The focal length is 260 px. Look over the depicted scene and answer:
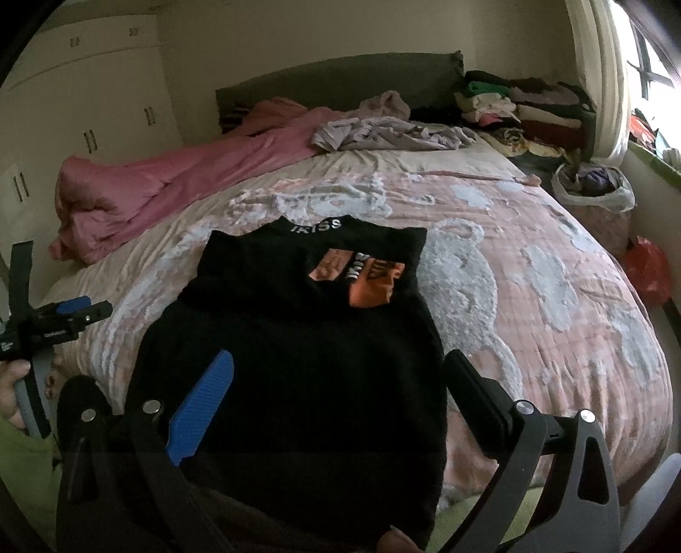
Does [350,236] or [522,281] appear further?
[350,236]

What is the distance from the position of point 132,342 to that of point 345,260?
1.243 feet

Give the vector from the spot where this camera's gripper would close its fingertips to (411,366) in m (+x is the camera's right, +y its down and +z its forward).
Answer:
(0.069, 0.048, 0.107)

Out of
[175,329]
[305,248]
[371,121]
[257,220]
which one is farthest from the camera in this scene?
[371,121]

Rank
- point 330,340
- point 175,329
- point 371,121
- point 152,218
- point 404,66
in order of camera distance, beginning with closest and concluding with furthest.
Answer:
point 330,340 < point 175,329 < point 152,218 < point 371,121 < point 404,66

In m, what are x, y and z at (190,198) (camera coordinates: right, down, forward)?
(-0.579, -0.316, 0.870)

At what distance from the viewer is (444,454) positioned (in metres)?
0.169

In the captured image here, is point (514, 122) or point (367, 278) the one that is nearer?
point (367, 278)

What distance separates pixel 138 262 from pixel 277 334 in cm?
54.9

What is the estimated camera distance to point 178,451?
2.09 inches

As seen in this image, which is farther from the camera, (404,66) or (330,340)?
(404,66)

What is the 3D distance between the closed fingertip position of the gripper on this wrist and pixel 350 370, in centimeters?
13.1

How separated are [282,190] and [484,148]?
34.99 inches

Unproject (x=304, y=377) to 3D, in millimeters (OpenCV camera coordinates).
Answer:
(-35, 100, 250)

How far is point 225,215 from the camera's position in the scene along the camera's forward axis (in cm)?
65.4

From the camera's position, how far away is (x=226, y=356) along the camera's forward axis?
0.108 metres

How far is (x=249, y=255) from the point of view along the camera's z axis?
1.362ft

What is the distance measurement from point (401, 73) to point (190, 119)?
213.8cm

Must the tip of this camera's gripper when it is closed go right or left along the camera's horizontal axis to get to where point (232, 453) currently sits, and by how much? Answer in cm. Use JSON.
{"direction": "left", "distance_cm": 10.5}

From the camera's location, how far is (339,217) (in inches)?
18.82

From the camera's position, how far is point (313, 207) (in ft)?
1.818

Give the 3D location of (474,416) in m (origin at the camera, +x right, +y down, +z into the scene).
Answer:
(0.047, 0.048, 0.073)

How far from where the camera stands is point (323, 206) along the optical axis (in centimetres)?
56.0

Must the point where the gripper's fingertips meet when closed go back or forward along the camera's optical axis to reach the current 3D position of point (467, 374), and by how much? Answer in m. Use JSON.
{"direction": "back", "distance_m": 0.042}

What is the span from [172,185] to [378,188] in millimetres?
828

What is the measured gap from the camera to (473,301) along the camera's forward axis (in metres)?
0.288

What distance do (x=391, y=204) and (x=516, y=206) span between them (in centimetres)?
29.4
